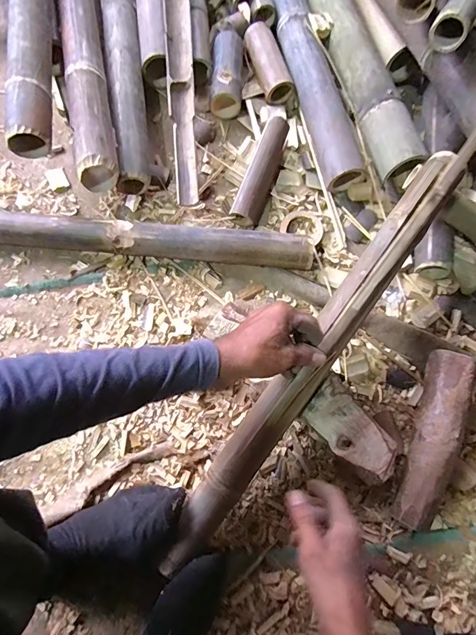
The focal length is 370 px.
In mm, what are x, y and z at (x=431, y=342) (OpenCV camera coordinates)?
(305, 40, 582)

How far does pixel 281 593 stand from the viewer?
1.655ft

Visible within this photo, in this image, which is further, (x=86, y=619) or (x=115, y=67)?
(x=115, y=67)

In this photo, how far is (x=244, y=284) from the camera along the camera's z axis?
0.624m

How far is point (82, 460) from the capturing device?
1.791ft

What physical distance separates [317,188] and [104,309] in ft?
1.390

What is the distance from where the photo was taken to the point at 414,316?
60.0 cm

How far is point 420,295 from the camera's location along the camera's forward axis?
0.614 m

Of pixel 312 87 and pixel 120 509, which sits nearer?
pixel 120 509

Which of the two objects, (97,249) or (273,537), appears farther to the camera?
(97,249)

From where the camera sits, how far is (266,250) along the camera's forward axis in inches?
22.73

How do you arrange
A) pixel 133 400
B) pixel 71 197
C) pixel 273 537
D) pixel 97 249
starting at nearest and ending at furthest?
pixel 133 400 < pixel 273 537 < pixel 97 249 < pixel 71 197

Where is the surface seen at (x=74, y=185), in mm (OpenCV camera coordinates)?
(-289, -234, 655)

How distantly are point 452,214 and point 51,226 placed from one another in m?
0.621

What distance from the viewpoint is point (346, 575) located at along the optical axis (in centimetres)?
35.6

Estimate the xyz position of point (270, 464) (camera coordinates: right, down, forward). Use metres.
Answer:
(0.049, 0.220, 0.553)

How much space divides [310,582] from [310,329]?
25.7 cm

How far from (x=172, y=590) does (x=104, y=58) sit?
822 mm

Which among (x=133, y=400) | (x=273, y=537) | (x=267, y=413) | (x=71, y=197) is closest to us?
(x=133, y=400)

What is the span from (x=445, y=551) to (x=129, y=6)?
105.4 centimetres

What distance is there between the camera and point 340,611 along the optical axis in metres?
0.333

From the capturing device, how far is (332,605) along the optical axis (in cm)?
33.8

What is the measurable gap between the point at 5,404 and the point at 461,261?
0.667 metres
